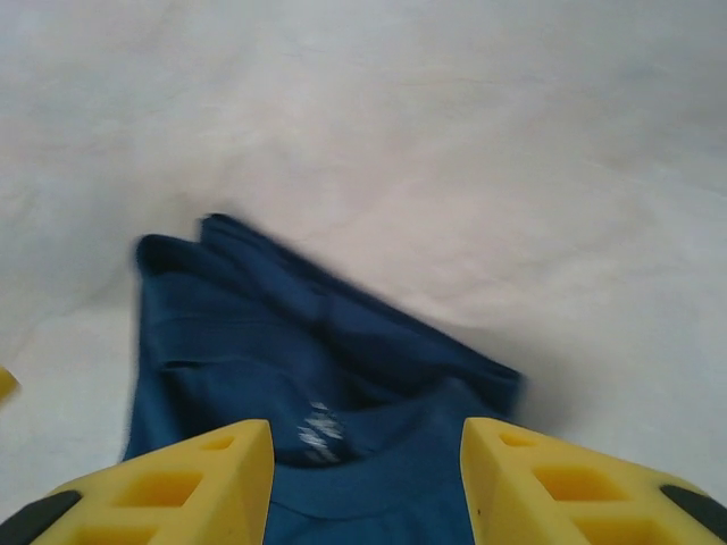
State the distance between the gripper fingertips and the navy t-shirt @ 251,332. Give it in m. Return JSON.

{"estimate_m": 0.149}

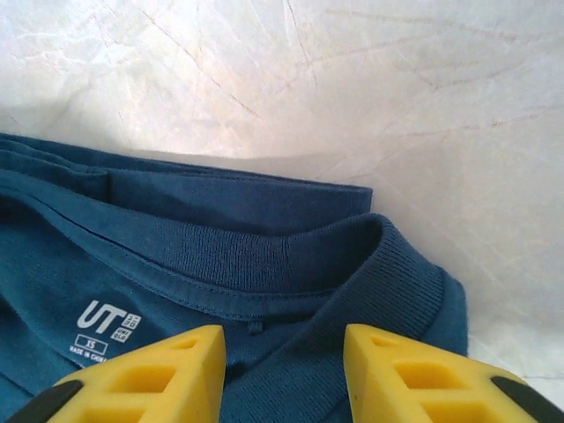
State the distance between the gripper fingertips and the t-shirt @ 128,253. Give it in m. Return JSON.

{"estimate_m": 0.068}

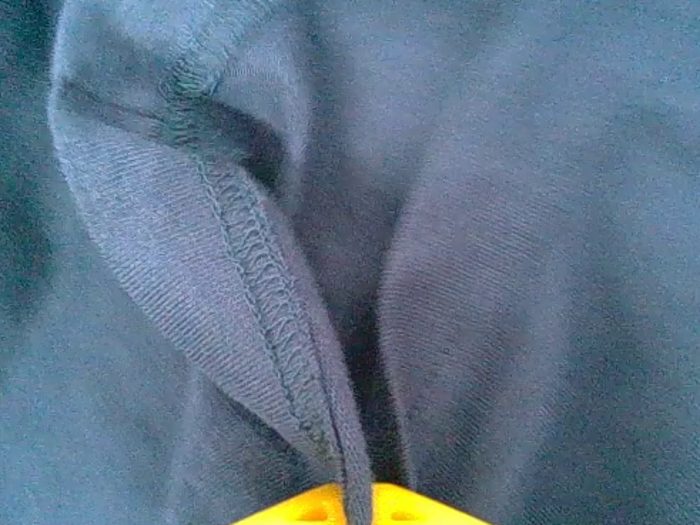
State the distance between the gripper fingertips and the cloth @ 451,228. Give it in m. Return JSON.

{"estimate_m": 0.054}

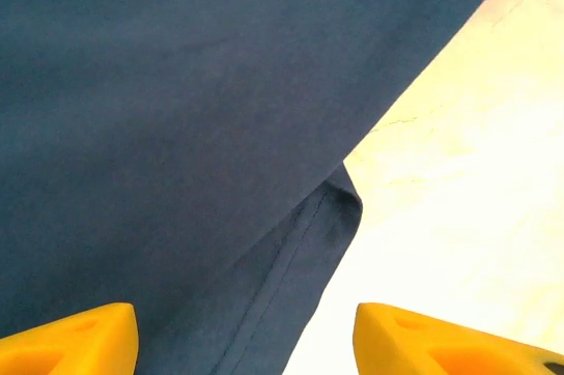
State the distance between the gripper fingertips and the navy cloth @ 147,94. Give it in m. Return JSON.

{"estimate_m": 0.102}

